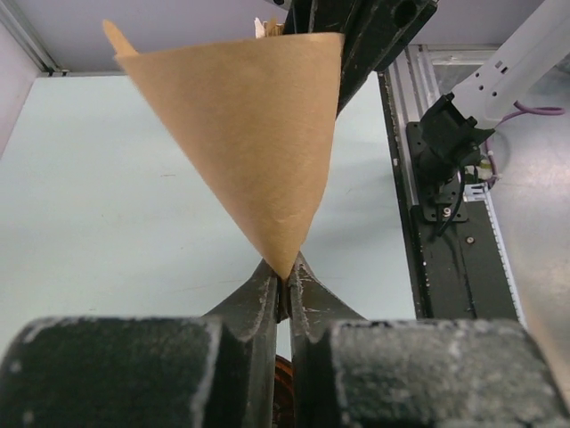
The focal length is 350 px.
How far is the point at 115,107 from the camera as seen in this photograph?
0.68 metres

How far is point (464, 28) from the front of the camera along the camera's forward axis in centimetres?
69.6

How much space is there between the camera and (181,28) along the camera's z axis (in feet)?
2.30

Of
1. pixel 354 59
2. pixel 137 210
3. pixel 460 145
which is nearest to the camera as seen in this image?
pixel 354 59

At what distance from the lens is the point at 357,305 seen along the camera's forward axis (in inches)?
19.65

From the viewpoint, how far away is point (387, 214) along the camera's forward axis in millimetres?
564

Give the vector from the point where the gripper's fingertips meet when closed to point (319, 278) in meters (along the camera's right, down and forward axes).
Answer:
(0.048, 0.074, 0.368)

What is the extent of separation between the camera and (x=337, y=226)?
556mm

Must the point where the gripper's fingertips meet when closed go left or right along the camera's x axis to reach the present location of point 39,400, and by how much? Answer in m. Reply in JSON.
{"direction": "left", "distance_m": 0.020}

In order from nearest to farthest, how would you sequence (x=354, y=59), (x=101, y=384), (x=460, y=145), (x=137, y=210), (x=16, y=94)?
(x=101, y=384) < (x=354, y=59) < (x=460, y=145) < (x=137, y=210) < (x=16, y=94)

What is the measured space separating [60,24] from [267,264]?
0.83m

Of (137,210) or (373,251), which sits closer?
(373,251)

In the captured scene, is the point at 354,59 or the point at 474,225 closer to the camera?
the point at 354,59

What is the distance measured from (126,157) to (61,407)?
66.1cm

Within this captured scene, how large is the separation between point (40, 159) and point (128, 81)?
228 mm

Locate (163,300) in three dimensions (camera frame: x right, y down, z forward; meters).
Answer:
(-0.181, 0.122, 0.504)

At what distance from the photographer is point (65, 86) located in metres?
0.70

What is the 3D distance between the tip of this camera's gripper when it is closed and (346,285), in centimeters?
38.2

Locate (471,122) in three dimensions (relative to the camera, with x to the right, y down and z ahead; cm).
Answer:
(23.5, -12.0, 44.1)

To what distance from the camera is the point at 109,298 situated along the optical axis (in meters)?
0.51

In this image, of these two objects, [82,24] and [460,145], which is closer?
[460,145]

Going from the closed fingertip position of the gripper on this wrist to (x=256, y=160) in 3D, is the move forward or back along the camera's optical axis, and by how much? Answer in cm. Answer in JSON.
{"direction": "back", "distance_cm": 5.4}

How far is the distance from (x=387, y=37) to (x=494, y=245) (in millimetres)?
494

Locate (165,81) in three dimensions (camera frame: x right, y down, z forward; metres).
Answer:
(-0.032, -0.035, 0.089)

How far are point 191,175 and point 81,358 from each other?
59.6 cm

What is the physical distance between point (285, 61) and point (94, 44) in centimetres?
83.1

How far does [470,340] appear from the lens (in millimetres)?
33
